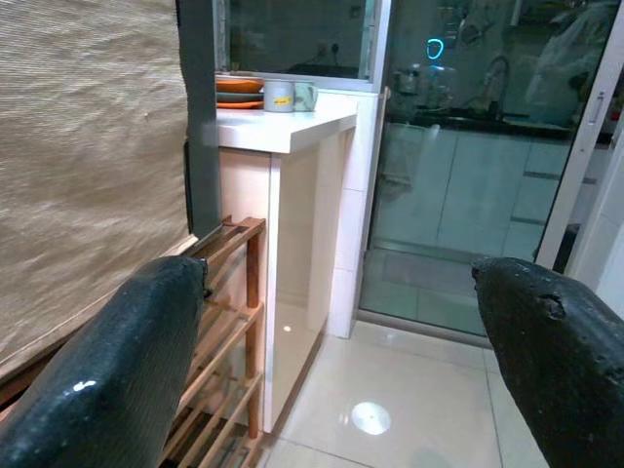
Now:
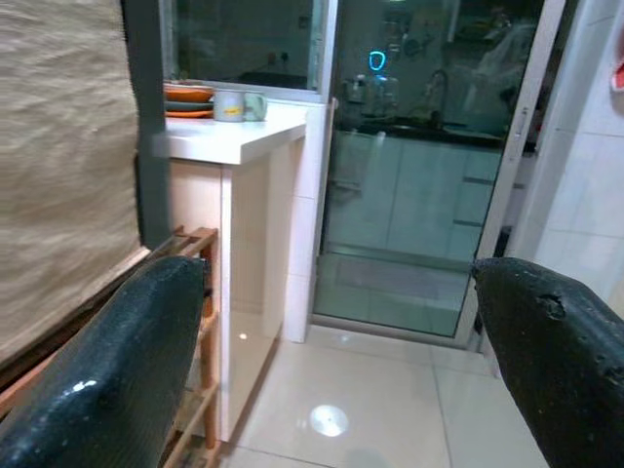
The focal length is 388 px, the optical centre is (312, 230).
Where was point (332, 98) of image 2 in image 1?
[385, 88]
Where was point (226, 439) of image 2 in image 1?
[269, 430]
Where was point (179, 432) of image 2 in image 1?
[224, 420]
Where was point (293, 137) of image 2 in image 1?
[344, 128]
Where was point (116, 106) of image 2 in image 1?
[166, 91]
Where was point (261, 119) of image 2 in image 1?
[311, 109]
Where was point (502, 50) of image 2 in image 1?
[573, 32]
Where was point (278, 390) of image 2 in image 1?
[321, 385]
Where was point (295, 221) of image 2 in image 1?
[343, 215]
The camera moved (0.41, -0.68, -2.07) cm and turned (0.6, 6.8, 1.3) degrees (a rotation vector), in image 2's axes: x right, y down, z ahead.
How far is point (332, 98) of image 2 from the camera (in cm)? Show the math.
Same point in image 1: (385, 88)
Lens distortion: small
Corrected for the turn = (385, 88) rotated by (-0.6, -6.8, -1.3) degrees = (335, 94)
Shift in y = 94 - 98 = -4 px, too small to triangulate
Depth by eye ~ 109.4 cm
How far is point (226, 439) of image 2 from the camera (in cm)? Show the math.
Same point in image 1: (269, 430)
Lens distortion: small
Corrected for the turn = (269, 430) rotated by (-0.6, -6.8, -1.3) degrees = (226, 441)
Shift in y = 441 - 439 = 2 px, too small to triangulate
Depth by eye ~ 89.0 cm
